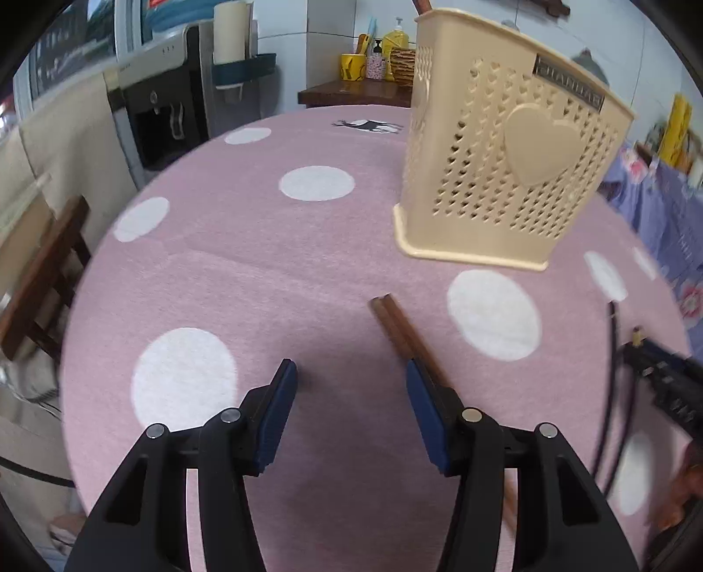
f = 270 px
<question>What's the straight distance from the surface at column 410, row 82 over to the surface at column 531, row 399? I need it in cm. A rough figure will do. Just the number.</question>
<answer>73</answer>
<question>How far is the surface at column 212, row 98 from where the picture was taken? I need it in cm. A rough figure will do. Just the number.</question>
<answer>46</answer>
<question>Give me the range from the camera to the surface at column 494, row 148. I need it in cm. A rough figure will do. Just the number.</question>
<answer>11</answer>
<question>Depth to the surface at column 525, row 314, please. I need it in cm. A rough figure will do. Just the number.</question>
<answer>15</answer>
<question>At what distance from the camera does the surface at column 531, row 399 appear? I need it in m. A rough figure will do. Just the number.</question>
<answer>0.12</answer>
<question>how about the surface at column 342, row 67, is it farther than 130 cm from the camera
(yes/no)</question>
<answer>No</answer>
